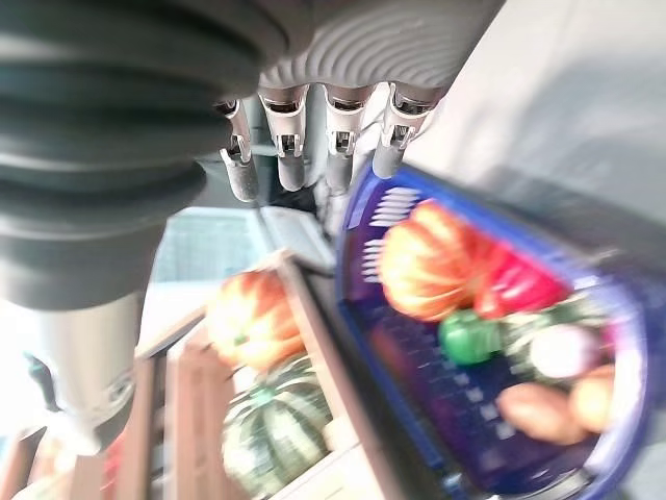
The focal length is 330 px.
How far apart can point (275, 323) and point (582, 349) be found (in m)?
0.48

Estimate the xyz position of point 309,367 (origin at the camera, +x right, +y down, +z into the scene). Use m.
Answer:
(-0.009, 0.175, 0.568)

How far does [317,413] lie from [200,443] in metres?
0.34

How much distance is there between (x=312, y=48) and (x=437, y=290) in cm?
51.9

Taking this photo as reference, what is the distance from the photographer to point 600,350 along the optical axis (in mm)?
413

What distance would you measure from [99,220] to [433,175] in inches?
16.48

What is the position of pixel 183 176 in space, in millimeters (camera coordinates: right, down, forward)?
(-25, -17, 63)

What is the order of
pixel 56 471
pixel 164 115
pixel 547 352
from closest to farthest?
pixel 164 115, pixel 547 352, pixel 56 471

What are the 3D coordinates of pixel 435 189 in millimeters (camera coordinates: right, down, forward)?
(146, -91, 402)

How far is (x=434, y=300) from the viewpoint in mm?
557

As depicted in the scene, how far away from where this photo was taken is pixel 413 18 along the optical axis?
0.07 metres

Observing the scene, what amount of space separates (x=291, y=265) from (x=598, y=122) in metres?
0.63

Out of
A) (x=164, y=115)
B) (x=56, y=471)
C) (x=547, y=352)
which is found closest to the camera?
(x=164, y=115)

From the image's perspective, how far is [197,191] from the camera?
0.224 feet

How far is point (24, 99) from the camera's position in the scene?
40 millimetres

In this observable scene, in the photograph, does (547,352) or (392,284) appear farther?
(392,284)

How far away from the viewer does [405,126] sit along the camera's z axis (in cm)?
13.9

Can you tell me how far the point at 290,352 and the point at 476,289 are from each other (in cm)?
35.5

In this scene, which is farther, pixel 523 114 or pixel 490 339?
pixel 523 114

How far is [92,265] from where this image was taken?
0.06 meters

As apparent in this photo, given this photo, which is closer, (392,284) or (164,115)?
(164,115)

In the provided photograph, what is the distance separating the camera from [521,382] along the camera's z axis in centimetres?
51.1

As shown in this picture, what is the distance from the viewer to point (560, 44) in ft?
2.12
